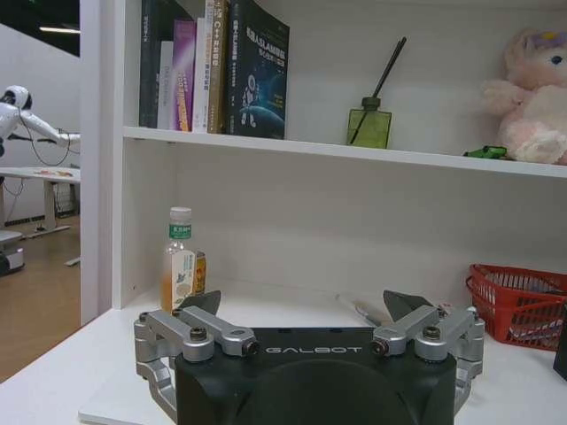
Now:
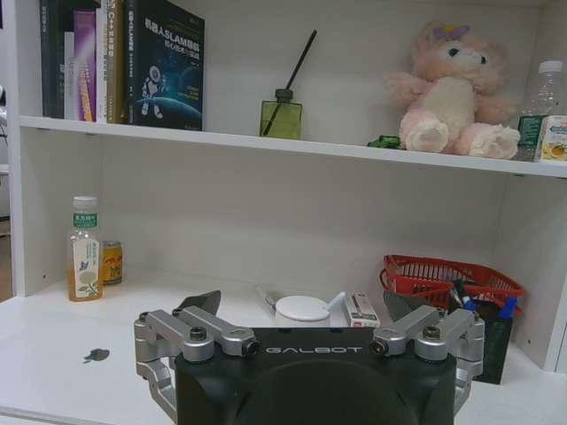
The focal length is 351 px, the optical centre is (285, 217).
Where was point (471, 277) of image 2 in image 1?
[558, 287]
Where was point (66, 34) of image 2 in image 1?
[164, 43]
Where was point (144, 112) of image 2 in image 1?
[243, 122]
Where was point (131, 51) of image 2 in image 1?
[234, 60]
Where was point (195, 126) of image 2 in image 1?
[279, 134]
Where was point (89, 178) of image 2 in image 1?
[168, 187]
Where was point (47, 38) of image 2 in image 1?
[148, 47]
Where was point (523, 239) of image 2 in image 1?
out of view
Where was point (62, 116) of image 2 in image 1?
[155, 125]
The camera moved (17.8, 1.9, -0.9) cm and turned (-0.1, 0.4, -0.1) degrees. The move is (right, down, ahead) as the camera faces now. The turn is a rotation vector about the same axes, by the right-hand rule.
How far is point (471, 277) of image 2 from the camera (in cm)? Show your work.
In image 1: (558, 287)
Lens distortion: small
Without the rotation = (558, 287) rotated by (0.1, -0.4, 0.1) degrees = (554, 286)
Disparity in x = 554 - 471 = 83 px
Pixels from centre = 554 - 285 = 269 px
Depth = (focal length * move right - pixels from centre * move ahead) / disparity = (351 * 17.8 - 269 * (-0.9)) / 83 = (6247.8 - (-242.1)) / 83 = 6489.9 / 83 = 78.2 cm
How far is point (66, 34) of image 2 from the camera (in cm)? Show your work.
In image 1: (164, 43)
Lens distortion: small
Without the rotation = (164, 43) rotated by (0.1, -0.4, 0.1) degrees = (161, 42)
Disparity in x = 161 - 66 = 95 px
Pixels from centre = 161 - 285 = -124 px
Depth = (focal length * move right - pixels from centre * move ahead) / disparity = (351 * 17.8 - (-124) * (-0.9)) / 95 = (6247.8 - 111.6) / 95 = 6136.2 / 95 = 64.6 cm
